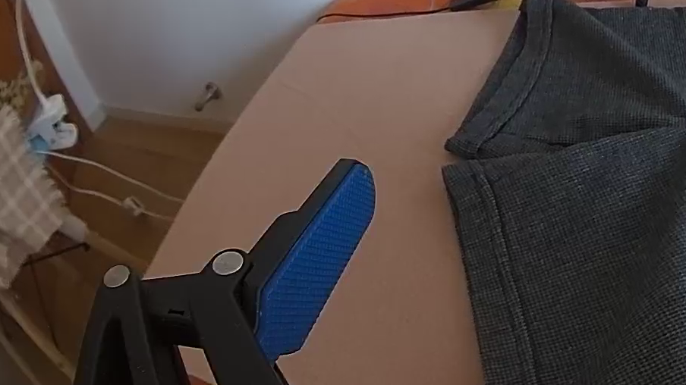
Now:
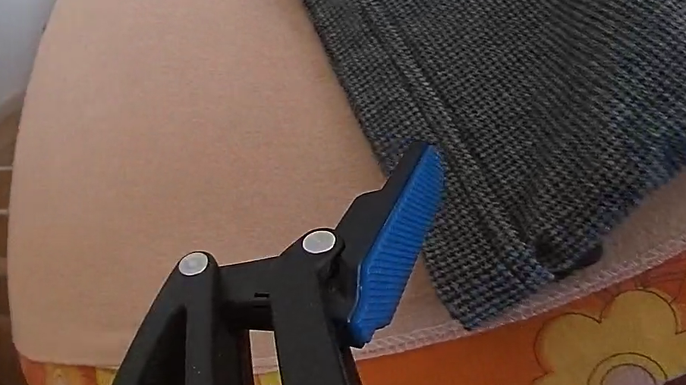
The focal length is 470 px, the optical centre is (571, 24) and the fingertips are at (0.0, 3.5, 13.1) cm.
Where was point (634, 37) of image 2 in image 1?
[648, 347]
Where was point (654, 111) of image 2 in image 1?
out of view
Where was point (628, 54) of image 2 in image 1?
[640, 356]
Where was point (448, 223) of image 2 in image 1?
out of view
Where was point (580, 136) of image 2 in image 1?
out of view
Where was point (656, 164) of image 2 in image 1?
out of view
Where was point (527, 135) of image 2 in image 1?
[571, 376]
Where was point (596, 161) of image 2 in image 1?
out of view
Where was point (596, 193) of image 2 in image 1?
out of view
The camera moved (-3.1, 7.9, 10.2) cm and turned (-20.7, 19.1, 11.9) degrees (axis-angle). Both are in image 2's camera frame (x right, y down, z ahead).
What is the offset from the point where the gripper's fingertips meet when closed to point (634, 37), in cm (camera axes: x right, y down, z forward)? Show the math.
Match in image 1: (648, 347)
Lens distortion: too large to triangulate
Depth by eye ≈ 15.3 cm
Right of the camera = (x - centre x) × depth / focal length = (634 - 571) × 15.3 / 470 = 2.1 cm
Down from the camera = (y - centre y) × depth / focal length = (37 - 24) × 15.3 / 470 = 0.4 cm
From the fingertips = (right, down, depth) - fingertips = (2.1, 0.4, 15.3) - (0.0, 3.5, 13.1) = (2.1, -3.1, 2.2) cm
Is that point where the fingertips would close? no
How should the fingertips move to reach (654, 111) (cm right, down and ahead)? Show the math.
Match in image 1: out of view, so can't triangulate
Depth by eye ≈ 13.8 cm
Right of the camera = (x - centre x) × depth / focal length = (654 - 571) × 13.8 / 470 = 2.4 cm
Down from the camera = (y - centre y) × depth / focal length = (111 - 24) × 13.8 / 470 = 2.6 cm
From the fingertips = (right, down, depth) - fingertips = (2.4, 2.6, 13.8) - (0.0, 3.5, 13.1) = (2.4, -0.9, 0.7) cm
Is that point where the fingertips would close? maybe
